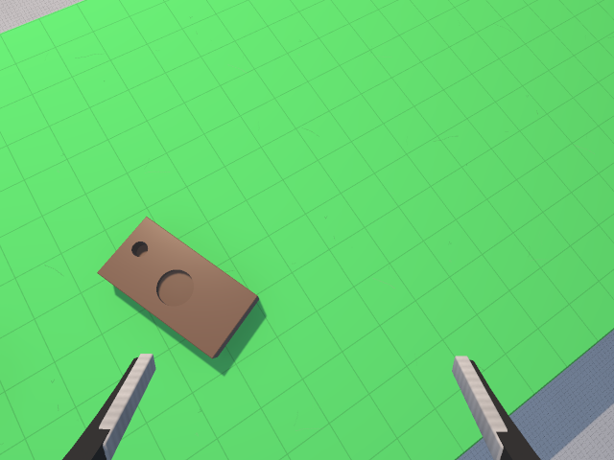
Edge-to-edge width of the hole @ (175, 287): 0.026 m
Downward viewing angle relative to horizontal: 74 deg
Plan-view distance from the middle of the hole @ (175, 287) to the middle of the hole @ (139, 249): 0.040 m
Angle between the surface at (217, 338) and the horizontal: 1 deg
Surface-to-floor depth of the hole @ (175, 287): 0.005 m
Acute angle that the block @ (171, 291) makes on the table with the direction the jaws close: 34 deg
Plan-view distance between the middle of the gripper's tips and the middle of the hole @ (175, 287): 0.094 m
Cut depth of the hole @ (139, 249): 0.011 m
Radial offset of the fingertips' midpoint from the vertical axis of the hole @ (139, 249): 0.133 m
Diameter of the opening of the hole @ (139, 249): 0.012 m
